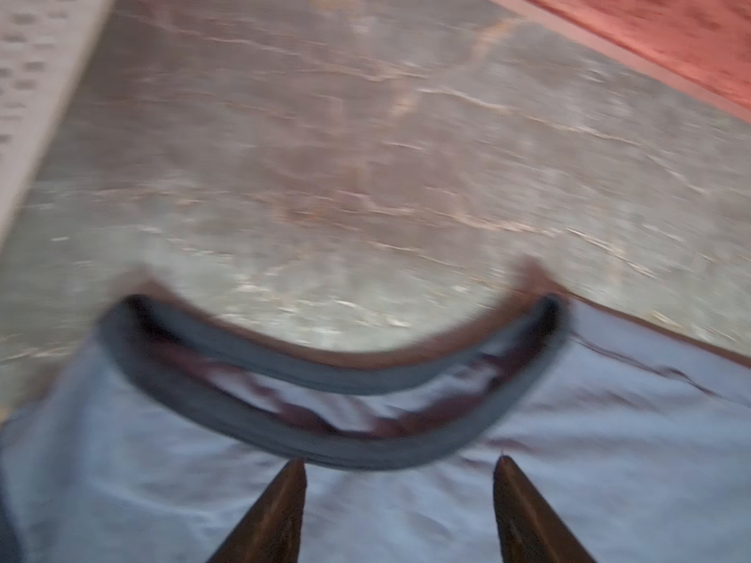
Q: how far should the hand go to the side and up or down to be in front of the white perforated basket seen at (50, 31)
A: 0.180 m left, 0.123 m up
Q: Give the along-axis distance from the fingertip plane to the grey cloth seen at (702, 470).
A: 0.083 m
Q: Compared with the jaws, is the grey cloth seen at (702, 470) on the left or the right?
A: right
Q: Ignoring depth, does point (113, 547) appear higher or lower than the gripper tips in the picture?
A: lower
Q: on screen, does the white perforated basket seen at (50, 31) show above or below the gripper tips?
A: above
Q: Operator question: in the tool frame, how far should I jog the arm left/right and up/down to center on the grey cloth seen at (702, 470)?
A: 0.206 m right, 0.116 m down
